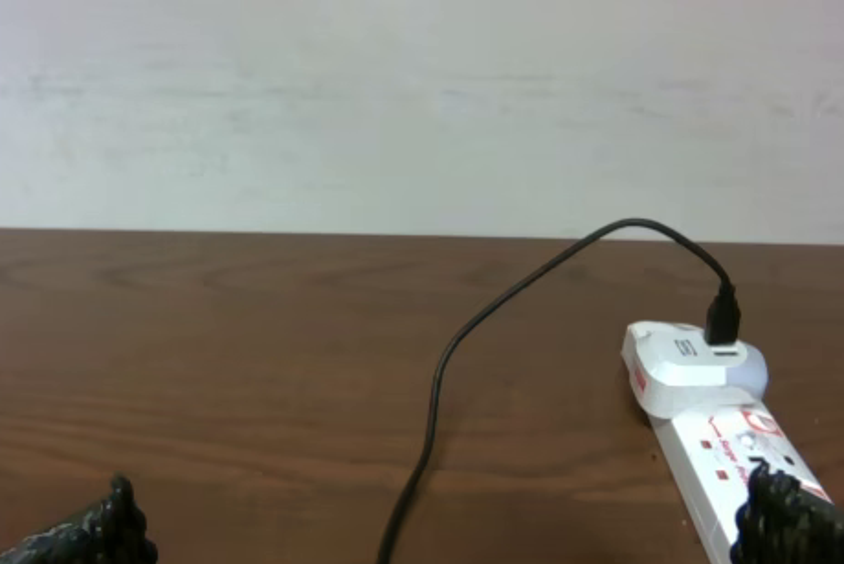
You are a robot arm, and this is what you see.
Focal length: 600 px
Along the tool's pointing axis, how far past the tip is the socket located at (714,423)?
About 19.6 centimetres.
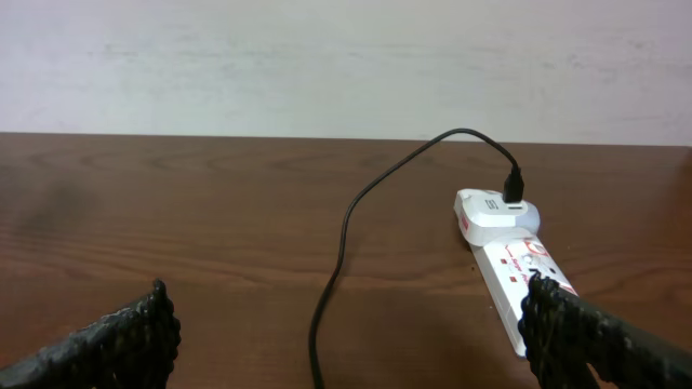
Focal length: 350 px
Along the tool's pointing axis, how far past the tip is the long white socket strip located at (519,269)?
About 17.0 centimetres.
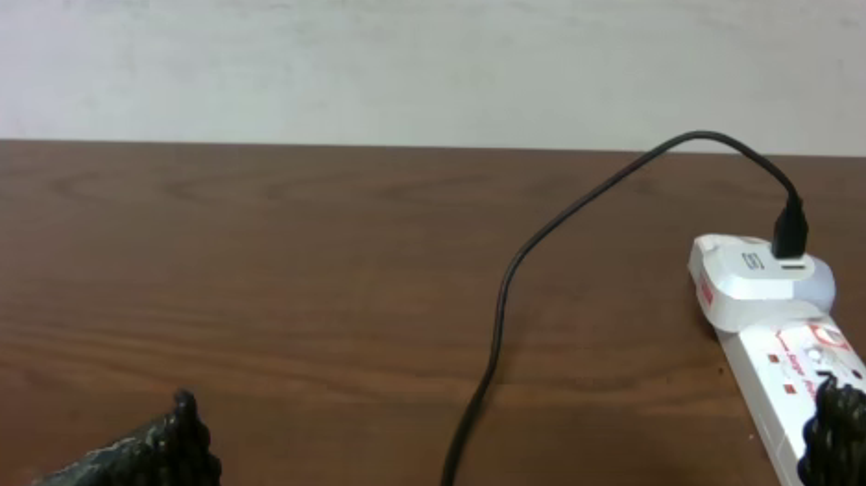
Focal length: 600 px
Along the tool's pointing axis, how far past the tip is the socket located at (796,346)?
About 18.8 centimetres.
